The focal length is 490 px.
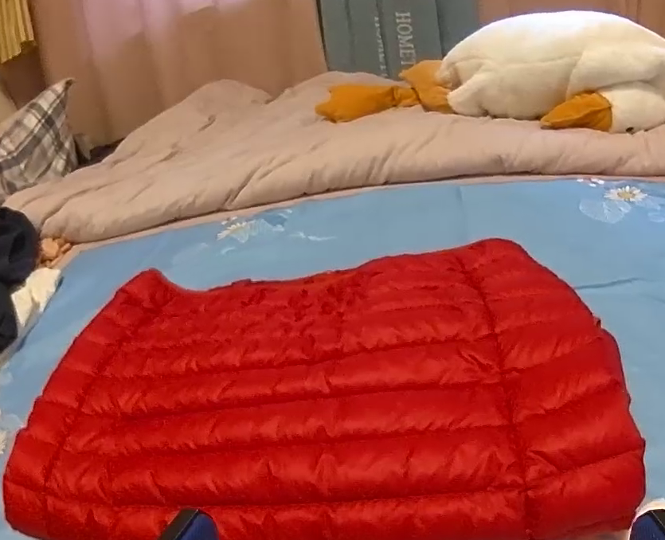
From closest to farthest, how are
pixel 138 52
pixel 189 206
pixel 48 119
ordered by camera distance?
pixel 189 206
pixel 48 119
pixel 138 52

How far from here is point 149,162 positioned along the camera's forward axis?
1121 mm

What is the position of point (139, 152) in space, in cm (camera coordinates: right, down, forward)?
(-52.2, -33.1, 123.5)

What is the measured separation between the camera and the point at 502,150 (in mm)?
753

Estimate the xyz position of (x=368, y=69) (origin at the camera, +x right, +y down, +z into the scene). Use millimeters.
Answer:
(85, -626, 1442)

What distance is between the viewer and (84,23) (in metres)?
1.420

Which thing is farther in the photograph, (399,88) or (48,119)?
(48,119)

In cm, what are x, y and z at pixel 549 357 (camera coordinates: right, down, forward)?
(12.7, 4.9, 26.6)

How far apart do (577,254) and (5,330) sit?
30.52 inches

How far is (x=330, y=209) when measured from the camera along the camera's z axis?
0.744m

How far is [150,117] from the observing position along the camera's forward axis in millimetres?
1574

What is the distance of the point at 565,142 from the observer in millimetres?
733

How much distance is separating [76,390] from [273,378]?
16.7cm

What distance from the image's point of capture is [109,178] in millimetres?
1052

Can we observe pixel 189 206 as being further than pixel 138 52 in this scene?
No

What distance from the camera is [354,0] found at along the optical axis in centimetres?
131.5

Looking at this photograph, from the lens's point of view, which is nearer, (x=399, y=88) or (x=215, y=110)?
(x=399, y=88)

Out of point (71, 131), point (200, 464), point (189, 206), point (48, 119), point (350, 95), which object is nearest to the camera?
point (200, 464)

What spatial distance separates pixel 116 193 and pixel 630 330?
0.942 m

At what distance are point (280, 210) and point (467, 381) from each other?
0.568 meters

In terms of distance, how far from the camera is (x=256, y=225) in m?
0.769

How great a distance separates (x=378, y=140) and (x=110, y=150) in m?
0.895

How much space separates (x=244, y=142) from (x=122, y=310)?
0.701m
